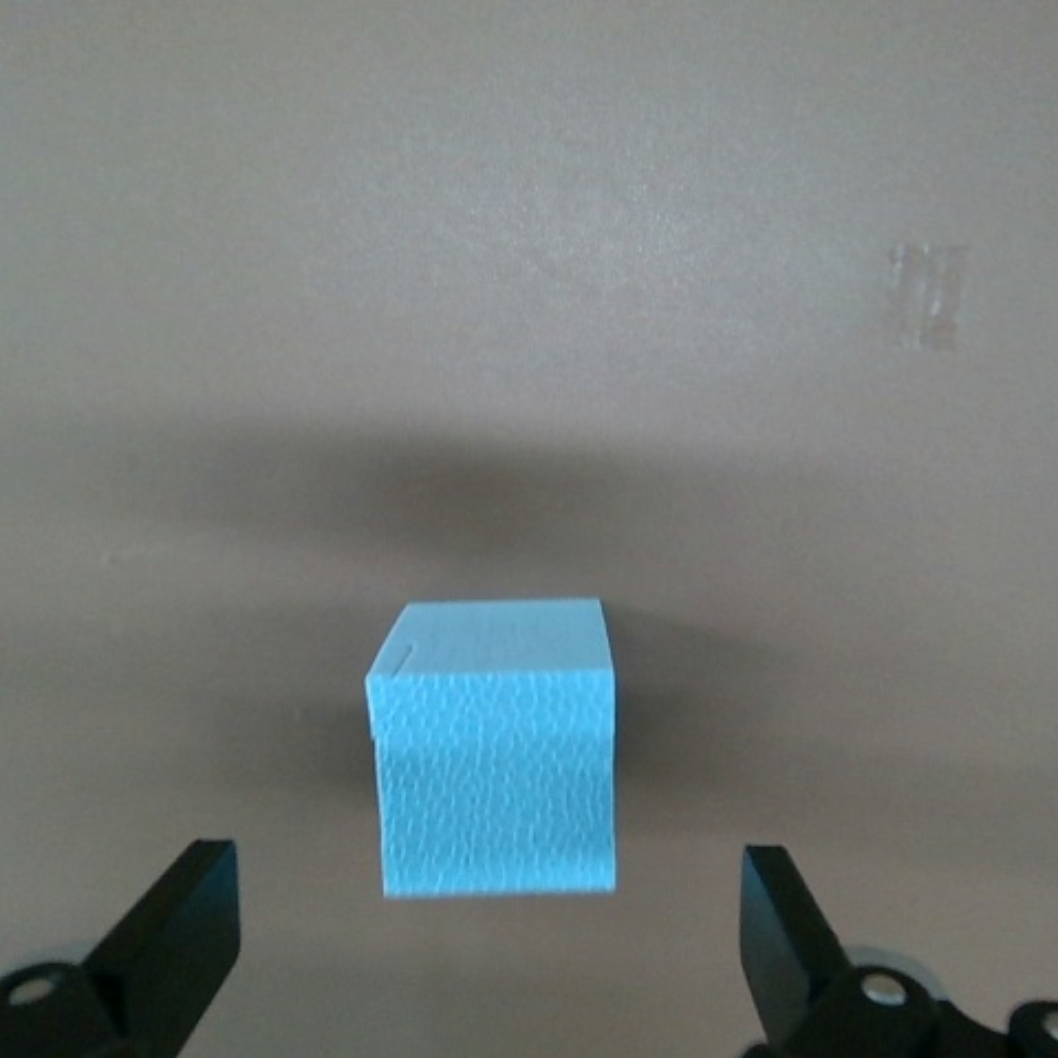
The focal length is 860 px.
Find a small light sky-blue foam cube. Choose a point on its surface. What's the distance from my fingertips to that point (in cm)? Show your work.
Where the fingertips would meet: at (493, 861), depth ≈ 16.4 cm
Small light sky-blue foam cube: at (488, 693), depth ≈ 20.5 cm
Forward = object depth - fingertip depth = 20.5 - 16.4 = 4.1 cm
Right of the fingertips ≈ -0.4 cm
Down from the fingertips ≈ -2.5 cm
Distance = √(forward² + right² + down²) = √(4.1² + (-0.4)² + (-2.5)²) = 4.8 cm
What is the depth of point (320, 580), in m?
0.259
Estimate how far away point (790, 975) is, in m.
0.119
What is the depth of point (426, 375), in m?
0.245
